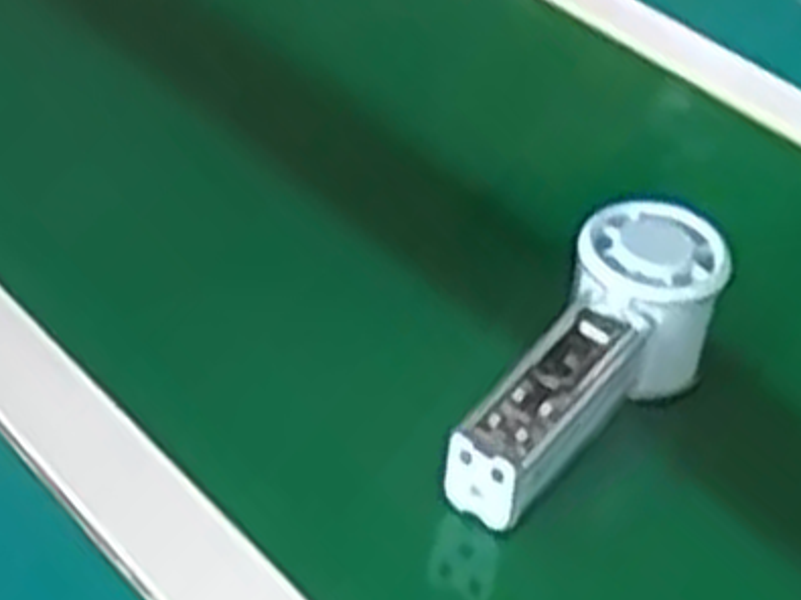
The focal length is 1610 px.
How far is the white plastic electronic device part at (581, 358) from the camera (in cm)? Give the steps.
Edge pixels: (696, 212), (492, 532)
Real size: about 14.5 cm
Size in the image = sqrt((696 - 492)^2 + (532 - 212)^2) = 379 px
Depth = focal length * real size / size in the image = 1610 * 14.5 / 379 = 61.6 cm
